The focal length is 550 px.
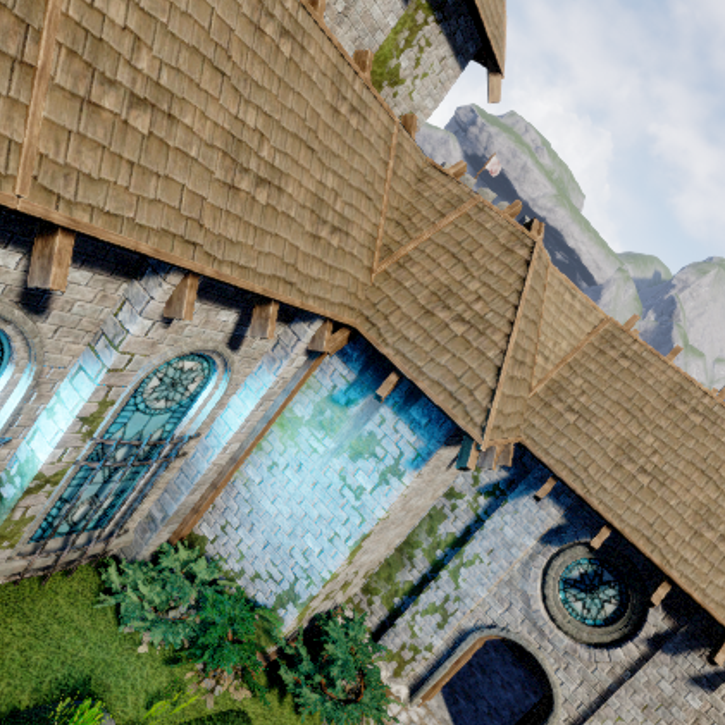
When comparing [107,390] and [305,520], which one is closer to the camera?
[107,390]

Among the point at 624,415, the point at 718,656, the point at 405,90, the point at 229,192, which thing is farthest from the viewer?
the point at 405,90

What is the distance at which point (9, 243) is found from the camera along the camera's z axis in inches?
209

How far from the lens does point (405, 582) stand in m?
12.1

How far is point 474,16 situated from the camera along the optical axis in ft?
36.9

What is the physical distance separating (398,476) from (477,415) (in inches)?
72.1

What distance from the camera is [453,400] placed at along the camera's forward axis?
28.2 ft

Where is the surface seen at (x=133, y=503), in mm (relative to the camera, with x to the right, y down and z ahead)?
(-3759, 2359, 9580)

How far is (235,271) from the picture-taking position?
6.79 meters

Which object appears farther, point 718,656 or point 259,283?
point 718,656

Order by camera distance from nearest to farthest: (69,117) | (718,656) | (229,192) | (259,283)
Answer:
(69,117) → (229,192) → (259,283) → (718,656)

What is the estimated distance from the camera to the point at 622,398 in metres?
11.1

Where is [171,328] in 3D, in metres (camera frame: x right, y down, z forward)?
(-2.43, -0.44, 7.41)

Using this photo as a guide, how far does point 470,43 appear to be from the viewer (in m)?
12.2

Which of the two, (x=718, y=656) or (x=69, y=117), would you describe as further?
(x=718, y=656)

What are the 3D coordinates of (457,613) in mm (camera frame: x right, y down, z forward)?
(2022, 5282, 11348)

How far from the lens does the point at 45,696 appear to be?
25.3 ft

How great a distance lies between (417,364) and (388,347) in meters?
0.58

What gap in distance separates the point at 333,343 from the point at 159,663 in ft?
19.1

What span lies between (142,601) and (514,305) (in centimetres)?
821

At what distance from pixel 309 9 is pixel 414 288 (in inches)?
171

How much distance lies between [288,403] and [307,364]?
0.89 metres

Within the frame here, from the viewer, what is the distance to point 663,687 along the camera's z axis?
9.49 meters
